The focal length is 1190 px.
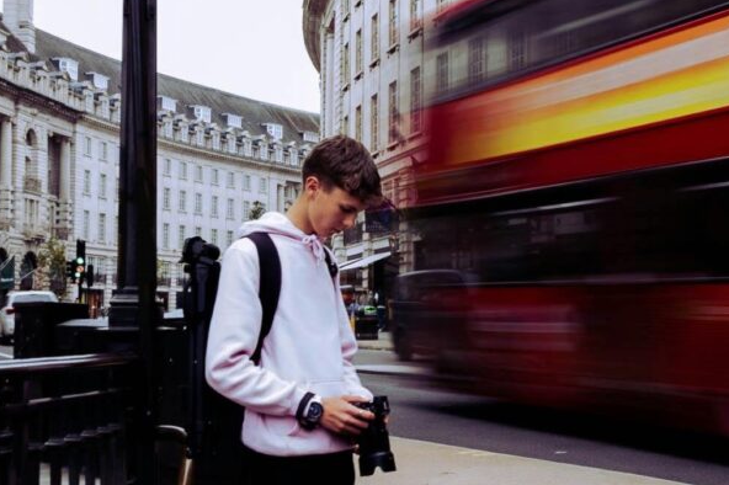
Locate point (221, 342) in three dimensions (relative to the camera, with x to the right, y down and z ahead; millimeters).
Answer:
(-367, 258, 3099)

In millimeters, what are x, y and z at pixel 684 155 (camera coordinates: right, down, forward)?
(2575, -700, 9487)

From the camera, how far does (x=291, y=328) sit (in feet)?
10.5

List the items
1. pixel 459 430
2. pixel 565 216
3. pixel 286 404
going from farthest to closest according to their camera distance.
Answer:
1. pixel 459 430
2. pixel 565 216
3. pixel 286 404

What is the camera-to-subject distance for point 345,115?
51147 mm

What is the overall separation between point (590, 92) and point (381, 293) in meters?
33.5

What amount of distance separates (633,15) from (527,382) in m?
3.82

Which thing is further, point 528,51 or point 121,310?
point 528,51

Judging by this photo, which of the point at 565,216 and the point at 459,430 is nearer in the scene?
the point at 565,216

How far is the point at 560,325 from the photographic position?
11.2 m

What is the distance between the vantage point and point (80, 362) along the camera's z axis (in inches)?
136

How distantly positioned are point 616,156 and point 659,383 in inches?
78.0

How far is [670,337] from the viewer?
32.0ft

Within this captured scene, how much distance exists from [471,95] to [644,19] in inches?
109

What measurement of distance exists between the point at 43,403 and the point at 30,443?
0.12 metres

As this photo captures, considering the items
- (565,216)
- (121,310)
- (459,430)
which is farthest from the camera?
(459,430)

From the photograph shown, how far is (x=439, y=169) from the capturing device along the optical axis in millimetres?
13102

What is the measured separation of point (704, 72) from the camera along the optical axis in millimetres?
9327

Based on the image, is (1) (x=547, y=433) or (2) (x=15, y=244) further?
(2) (x=15, y=244)

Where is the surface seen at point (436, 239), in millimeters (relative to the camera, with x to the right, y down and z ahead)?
(805, -34, 13296)

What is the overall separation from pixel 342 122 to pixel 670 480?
44177 millimetres

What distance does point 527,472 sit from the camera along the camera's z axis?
9706 mm

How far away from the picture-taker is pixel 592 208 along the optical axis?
34.8ft
